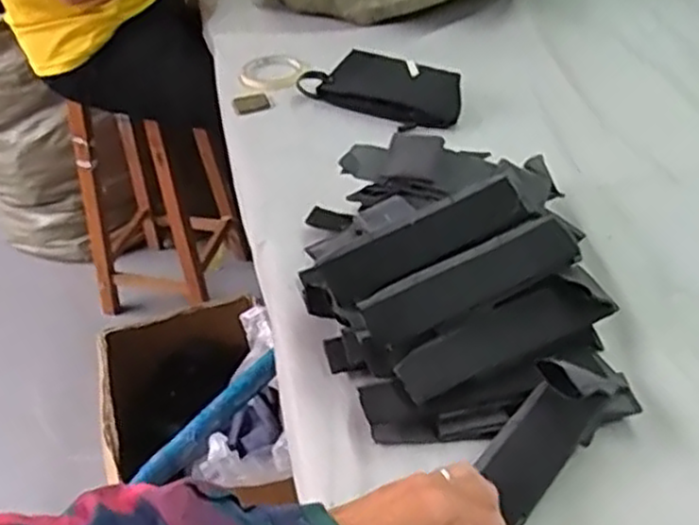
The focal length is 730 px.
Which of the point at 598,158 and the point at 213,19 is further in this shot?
the point at 213,19

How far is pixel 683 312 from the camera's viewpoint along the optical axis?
0.655 metres

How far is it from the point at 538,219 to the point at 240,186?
359 mm

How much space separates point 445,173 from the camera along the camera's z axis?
66.7cm

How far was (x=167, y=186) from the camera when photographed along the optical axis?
162.6 centimetres

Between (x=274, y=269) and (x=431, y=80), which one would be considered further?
(x=431, y=80)

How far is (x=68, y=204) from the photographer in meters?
1.847

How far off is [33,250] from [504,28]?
1.342 meters

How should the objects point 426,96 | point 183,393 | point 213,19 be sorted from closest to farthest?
point 426,96 < point 213,19 < point 183,393

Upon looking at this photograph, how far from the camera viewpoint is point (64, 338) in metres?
1.772

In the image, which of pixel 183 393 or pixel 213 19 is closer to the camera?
pixel 213 19

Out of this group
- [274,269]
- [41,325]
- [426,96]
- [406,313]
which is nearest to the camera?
[406,313]

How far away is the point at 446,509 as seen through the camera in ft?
1.349

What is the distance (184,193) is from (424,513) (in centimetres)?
136.8

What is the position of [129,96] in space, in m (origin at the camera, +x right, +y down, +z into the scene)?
(-0.419, -0.316, 1.397)

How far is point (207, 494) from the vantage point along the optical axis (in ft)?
1.298

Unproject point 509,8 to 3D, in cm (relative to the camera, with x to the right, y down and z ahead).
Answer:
(26.1, -41.6, 119.5)

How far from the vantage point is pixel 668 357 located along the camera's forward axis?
1.987 feet

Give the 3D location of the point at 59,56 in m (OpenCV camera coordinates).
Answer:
(-0.507, -0.362, 1.283)

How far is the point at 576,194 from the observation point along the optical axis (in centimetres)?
78.1

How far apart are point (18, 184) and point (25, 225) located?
119 millimetres

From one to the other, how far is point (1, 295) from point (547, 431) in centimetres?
163.2

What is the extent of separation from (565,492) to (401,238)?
0.236 meters
